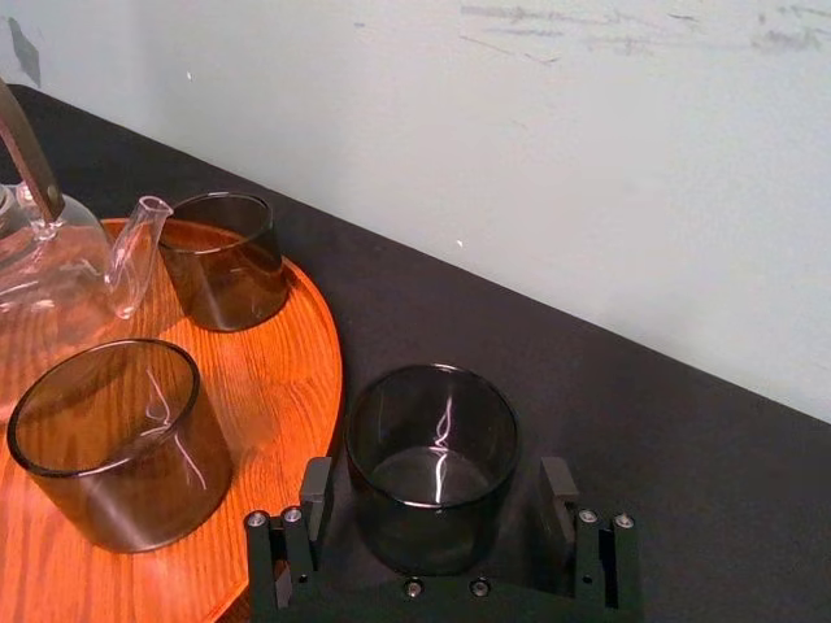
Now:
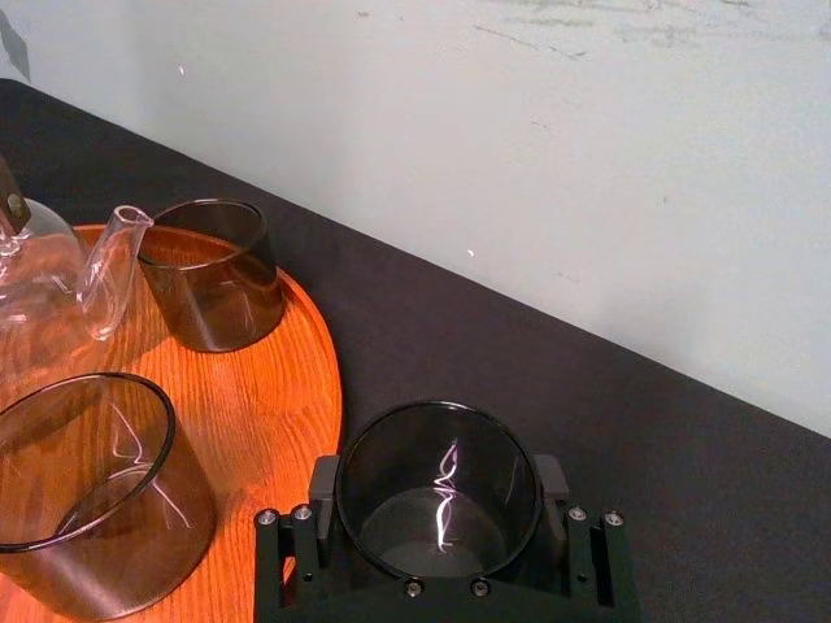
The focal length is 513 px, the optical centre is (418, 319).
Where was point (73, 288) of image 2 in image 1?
[101, 271]
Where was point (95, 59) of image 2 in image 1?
[105, 65]
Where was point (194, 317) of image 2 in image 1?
[207, 299]
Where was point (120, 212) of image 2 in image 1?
[144, 201]
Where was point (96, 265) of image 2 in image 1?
[121, 250]
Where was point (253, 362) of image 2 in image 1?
[261, 340]
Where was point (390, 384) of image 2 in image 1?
[385, 359]
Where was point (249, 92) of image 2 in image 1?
[254, 96]
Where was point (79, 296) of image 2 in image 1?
[107, 277]
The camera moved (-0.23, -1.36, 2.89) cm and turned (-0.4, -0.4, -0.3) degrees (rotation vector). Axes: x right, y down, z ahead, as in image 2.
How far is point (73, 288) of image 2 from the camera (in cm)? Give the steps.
In image 1: (101, 271)
Lens distortion: small
Corrected for the turn = (101, 271) rotated by (0.4, 0.4, 0.3) degrees = (106, 266)
Disparity in x = 106 - 73 = 33 px
Pixels from centre = 106 - 418 = -312 px
Depth = (focal length · move right - pixels from centre · move ahead) / disparity = (513 · (-0.23) - (-312) · 2.89) / 33 = (-117.99 - (-901.68)) / 33 = 783.69 / 33 = 23.7 cm
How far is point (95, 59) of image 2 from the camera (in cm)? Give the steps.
In image 1: (105, 65)
Lens distortion: small
Corrected for the turn = (105, 65) rotated by (0.4, 0.4, 0.3) degrees = (110, 60)
Disparity in x = 110 - 95 = 15 px
Pixels from centre = 110 - 418 = -308 px
Depth = (focal length · move right - pixels from centre · move ahead) / disparity = (513 · (-0.23) - (-308) · 2.89) / 15 = (-117.99 - (-890.12)) / 15 = 772.13 / 15 = 51.5 cm
